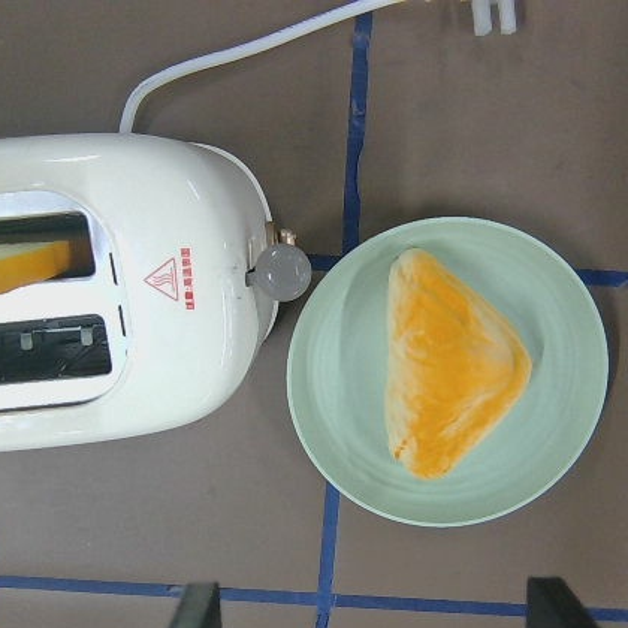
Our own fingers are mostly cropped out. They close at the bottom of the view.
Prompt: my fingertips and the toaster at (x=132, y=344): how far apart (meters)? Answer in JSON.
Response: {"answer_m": 0.172}

